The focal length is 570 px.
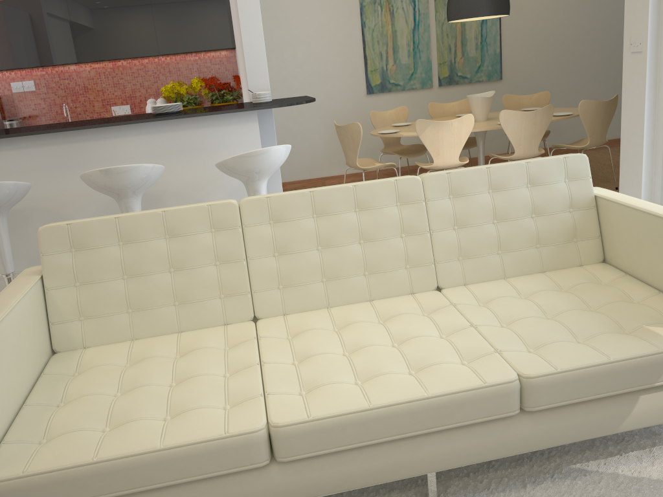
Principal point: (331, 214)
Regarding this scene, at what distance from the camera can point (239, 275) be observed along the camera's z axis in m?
2.33

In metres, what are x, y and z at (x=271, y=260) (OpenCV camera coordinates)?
(-0.25, 0.19, 2.35)

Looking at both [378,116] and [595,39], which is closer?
[378,116]

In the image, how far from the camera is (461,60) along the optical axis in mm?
6967

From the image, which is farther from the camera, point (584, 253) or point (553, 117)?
point (553, 117)

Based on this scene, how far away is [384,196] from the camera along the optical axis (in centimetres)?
243

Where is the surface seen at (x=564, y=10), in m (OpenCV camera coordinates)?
(2.88, -2.52, 7.07)

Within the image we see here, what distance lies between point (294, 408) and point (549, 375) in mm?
789

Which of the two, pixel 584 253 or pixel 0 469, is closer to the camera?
pixel 0 469

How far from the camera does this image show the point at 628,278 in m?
2.37

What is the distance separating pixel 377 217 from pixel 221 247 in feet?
2.16

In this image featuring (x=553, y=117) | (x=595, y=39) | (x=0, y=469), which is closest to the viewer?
(x=0, y=469)

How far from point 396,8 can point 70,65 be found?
12.2 feet

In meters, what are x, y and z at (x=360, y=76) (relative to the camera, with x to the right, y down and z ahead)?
(0.35, -1.65, 6.81)

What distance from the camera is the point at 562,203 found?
2543 mm

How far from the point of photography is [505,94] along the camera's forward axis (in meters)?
7.19

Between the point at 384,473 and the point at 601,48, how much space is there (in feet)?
23.1

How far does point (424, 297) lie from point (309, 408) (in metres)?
0.84

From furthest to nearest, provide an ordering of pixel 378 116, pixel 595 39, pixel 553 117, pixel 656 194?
pixel 595 39 → pixel 378 116 → pixel 553 117 → pixel 656 194

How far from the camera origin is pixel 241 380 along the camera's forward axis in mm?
1898

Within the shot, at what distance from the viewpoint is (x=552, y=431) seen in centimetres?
183

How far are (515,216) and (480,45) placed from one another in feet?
16.4

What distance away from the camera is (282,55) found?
6603 millimetres
